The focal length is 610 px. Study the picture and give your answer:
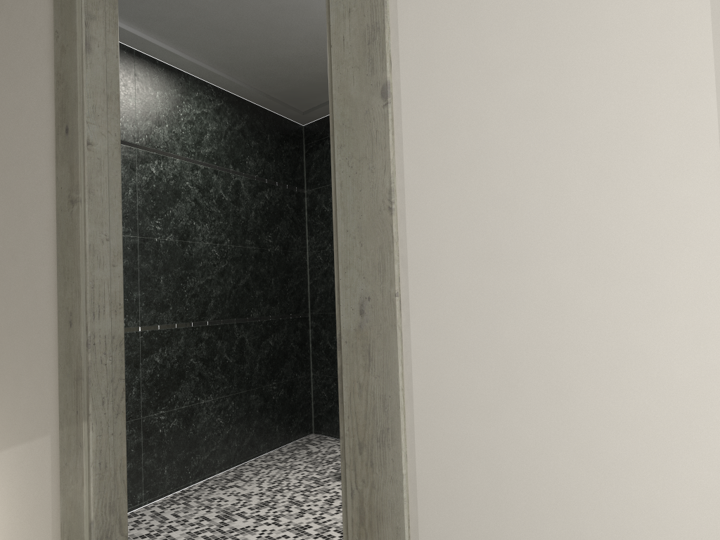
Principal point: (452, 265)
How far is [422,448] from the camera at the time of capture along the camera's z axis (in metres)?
1.53

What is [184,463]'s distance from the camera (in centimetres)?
402

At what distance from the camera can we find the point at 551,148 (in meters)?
1.45

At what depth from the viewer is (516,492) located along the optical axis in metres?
1.45

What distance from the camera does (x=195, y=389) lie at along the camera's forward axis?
164 inches

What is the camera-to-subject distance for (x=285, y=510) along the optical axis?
3517 millimetres

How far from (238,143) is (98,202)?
8.61 feet

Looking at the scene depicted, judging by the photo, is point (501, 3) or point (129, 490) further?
point (129, 490)

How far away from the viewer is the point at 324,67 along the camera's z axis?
4.34 m

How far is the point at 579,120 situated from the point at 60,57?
1.99 metres

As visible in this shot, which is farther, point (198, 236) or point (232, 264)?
point (232, 264)

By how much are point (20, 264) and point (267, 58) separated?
227cm

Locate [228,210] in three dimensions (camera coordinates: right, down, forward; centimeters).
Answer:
(-167, -41, 458)

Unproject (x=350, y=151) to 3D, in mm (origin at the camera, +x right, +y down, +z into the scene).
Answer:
(-269, -302, 1630)

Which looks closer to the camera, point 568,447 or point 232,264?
point 568,447

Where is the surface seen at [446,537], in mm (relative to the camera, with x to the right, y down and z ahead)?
(-14, 665, 1501)

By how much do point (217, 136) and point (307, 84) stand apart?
77 centimetres

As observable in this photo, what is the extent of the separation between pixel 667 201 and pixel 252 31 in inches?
124

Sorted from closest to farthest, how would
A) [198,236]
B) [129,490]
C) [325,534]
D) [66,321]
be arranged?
1. [66,321]
2. [325,534]
3. [129,490]
4. [198,236]

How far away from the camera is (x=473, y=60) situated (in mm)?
1518

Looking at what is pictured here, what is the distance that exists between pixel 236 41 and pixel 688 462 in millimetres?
3628

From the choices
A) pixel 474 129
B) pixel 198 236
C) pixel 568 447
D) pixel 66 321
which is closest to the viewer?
pixel 568 447

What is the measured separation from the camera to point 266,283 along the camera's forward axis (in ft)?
16.3
